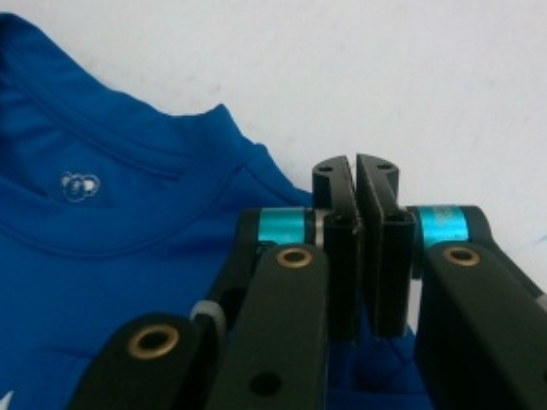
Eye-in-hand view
Depth order question: does the point at (378,370) come after the point at (174,189) going away from the camera? Reply YES or NO.
NO
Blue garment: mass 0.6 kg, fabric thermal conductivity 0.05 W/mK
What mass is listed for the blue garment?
0.6 kg
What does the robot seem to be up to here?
It seems to be handling a piece of clothing, perhaps to fold or straighten it.
At what distance from the camera does the point at (416,251) appear, in millimeters? No need to be exact. Answer in a sentence.
The camera's distance to the point at (416,251) comes out to 84 mm.
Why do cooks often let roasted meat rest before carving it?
Resting helps the meat hold on to more of its juices when it is cut.
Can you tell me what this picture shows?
A black robotic gripper with shiny teal parts is held over a blue garment lying on a pale surface.
Of the round collar at (83,218) and the point at (409,49), which lies nearer to the camera? Answer in a sentence.
Checking the round collar at (83,218) against the point at (409,49), the one with less depth is the round collar at (83,218).
is the camera less than 100 mm away from the point at (468,235)
Reply YES or NO.
YES
